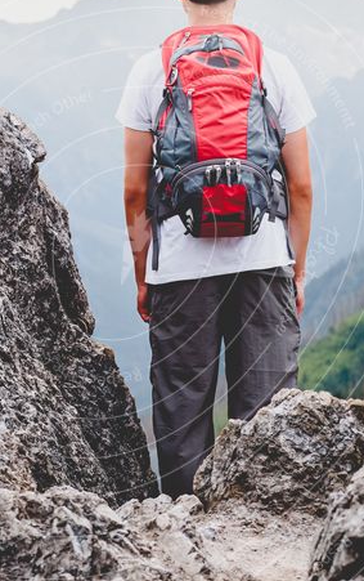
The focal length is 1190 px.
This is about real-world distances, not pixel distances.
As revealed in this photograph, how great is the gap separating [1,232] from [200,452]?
2.88 metres

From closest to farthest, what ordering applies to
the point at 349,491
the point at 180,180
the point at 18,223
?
the point at 349,491
the point at 180,180
the point at 18,223

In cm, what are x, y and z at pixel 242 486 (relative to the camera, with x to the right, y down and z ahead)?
(50, 163, 996)

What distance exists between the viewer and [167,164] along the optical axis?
384 inches

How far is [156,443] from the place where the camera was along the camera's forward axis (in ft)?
34.9

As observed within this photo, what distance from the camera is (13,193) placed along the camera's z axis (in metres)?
11.6

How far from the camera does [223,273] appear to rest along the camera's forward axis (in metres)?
10.0

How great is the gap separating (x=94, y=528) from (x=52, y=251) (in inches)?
196

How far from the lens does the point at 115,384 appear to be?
38.8 ft

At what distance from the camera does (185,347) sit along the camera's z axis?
1037cm

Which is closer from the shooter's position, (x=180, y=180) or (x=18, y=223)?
(x=180, y=180)

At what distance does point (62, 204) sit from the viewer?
486 inches

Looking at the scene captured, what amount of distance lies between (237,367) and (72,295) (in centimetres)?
221

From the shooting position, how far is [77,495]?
7.64m

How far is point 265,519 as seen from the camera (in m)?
9.63

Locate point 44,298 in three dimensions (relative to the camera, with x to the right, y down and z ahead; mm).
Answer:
(-1365, 77, 11776)

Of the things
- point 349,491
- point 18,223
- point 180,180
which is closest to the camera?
point 349,491

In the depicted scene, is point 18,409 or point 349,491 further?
point 18,409

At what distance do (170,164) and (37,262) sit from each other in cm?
256

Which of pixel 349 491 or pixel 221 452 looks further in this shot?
pixel 221 452

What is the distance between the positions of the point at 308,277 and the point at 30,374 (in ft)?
9.31

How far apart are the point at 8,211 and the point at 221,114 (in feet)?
9.68

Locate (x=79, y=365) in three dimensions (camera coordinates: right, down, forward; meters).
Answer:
(-1.01, 0.73, 11.70)
